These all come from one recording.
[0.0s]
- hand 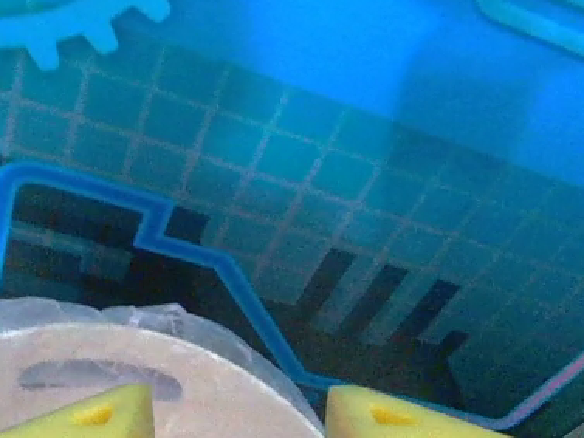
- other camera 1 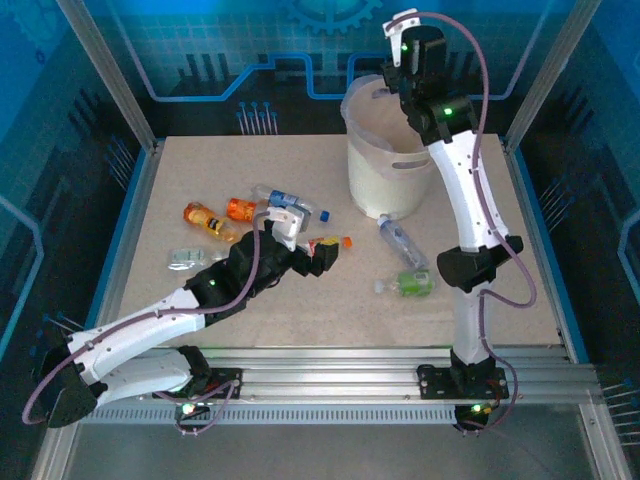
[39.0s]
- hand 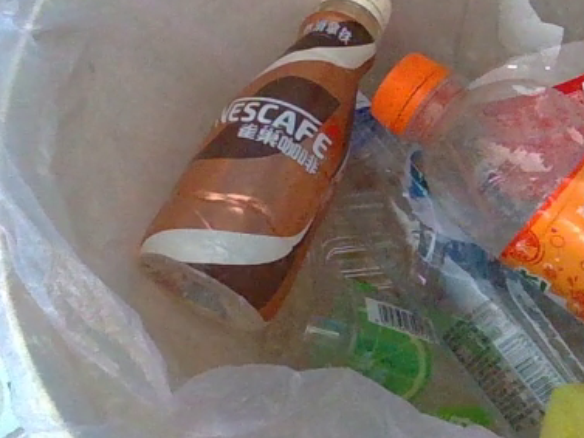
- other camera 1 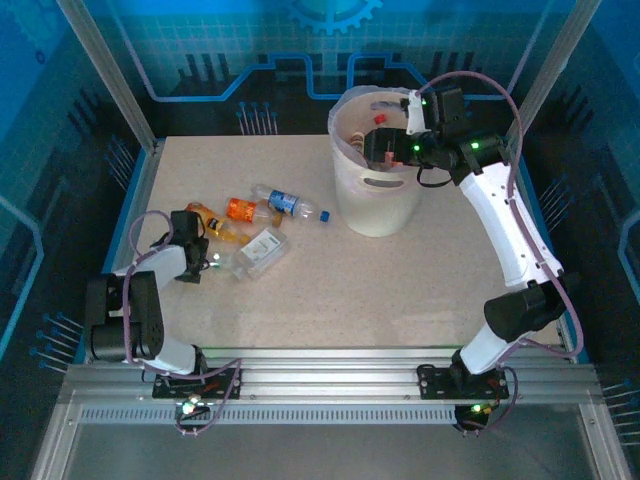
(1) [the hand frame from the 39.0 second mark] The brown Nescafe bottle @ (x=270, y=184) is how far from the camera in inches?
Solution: ~8.7 inches
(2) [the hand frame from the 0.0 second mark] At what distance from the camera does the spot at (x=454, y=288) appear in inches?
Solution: ~18.3 inches
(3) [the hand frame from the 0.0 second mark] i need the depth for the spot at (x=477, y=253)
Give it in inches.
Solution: ~17.4 inches
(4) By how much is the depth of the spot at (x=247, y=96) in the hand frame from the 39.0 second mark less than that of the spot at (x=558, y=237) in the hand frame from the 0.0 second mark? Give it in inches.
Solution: 7.7 inches
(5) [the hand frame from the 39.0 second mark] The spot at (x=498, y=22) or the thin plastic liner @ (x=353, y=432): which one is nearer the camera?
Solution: The thin plastic liner @ (x=353, y=432)
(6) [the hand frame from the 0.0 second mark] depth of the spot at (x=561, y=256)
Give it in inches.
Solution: ~17.6 inches
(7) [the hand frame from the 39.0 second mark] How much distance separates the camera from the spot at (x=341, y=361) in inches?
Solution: ~10.1 inches
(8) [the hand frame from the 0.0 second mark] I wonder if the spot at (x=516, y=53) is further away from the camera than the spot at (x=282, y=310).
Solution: No
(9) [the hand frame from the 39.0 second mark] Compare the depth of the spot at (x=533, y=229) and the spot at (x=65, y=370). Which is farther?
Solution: The spot at (x=533, y=229)
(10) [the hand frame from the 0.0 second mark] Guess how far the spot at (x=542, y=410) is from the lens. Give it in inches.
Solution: ~22.4 inches
